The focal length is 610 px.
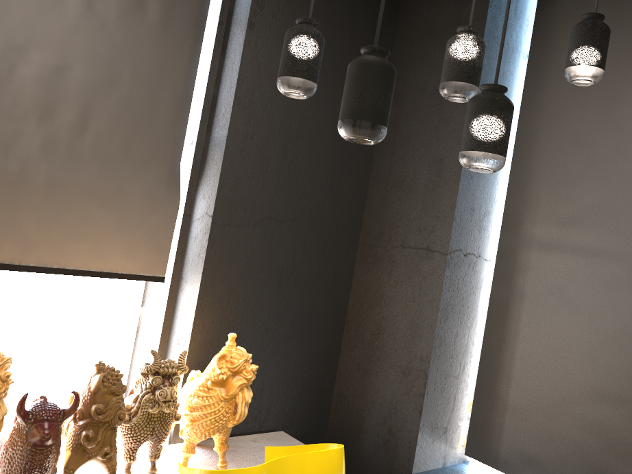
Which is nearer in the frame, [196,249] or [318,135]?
[196,249]

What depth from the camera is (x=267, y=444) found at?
11.0ft

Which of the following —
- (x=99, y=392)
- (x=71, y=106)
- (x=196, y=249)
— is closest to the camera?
(x=99, y=392)

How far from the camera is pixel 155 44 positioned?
9.93 feet

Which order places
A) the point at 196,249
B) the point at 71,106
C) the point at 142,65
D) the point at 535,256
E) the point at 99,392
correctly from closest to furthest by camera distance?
1. the point at 99,392
2. the point at 71,106
3. the point at 142,65
4. the point at 196,249
5. the point at 535,256

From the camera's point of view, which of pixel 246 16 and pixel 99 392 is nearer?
pixel 99 392

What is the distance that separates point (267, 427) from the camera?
11.7ft

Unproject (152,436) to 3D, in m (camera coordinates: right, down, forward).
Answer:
(-0.70, 0.85, 2.64)

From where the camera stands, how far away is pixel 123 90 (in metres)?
2.95

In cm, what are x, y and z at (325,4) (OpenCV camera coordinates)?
(6, -135, 344)

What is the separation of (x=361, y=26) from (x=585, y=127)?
142cm

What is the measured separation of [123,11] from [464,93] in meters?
30.7

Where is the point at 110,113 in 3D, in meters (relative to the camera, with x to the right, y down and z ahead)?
(-1.01, -0.60, 2.92)

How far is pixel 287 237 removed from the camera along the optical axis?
11.4 ft

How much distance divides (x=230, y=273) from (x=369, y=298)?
95 centimetres

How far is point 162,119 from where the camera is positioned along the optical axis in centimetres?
311

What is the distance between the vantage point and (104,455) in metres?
2.45

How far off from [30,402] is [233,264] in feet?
4.07

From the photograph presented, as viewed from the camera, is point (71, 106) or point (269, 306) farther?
point (269, 306)

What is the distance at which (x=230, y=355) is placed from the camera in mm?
2778

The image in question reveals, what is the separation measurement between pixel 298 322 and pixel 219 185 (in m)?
0.99

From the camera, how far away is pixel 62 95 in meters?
2.76

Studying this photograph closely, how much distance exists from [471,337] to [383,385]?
589 mm
